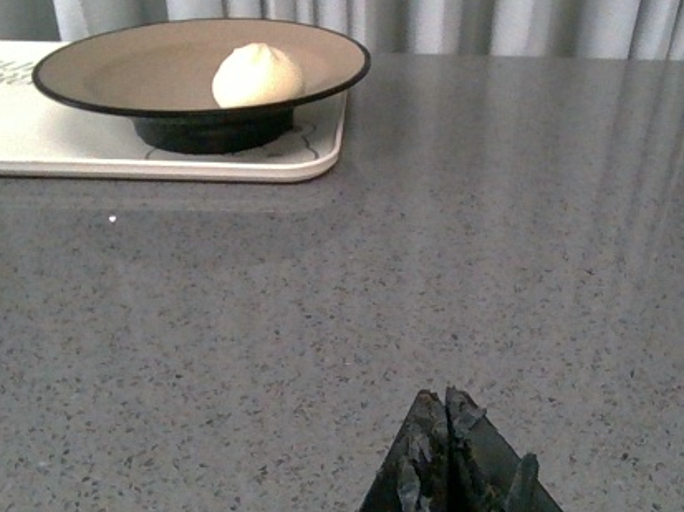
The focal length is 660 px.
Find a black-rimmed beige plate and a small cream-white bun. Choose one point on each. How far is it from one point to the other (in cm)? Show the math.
Black-rimmed beige plate: at (149, 73), depth ~ 50.3 cm
Small cream-white bun: at (257, 73), depth ~ 40.6 cm
Difference in the image plane ~ 10.3 cm
Depth difference = 50.3 - 40.6 = 9.7 cm
Distance = sqrt(difference in the image plane**2 + depth difference**2) = sqrt(10.3**2 + 9.7**2) = 14.1 cm
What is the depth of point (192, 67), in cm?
52.4
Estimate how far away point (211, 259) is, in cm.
33.5
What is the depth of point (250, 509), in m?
0.209
